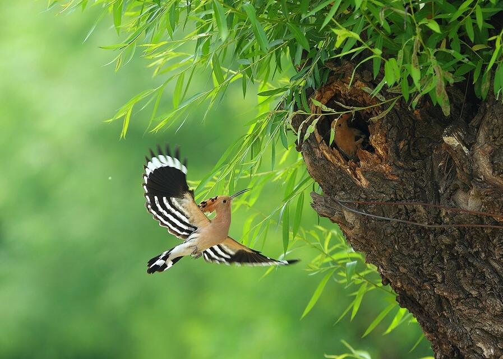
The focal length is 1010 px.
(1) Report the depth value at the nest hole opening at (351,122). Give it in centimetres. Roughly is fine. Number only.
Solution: 207
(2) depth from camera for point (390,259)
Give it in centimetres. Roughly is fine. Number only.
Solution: 196
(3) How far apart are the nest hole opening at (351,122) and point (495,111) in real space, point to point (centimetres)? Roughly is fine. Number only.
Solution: 35
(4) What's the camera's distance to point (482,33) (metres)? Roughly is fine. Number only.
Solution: 1.78
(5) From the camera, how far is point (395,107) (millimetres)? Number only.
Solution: 1927
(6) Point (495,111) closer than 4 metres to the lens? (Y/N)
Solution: Y.
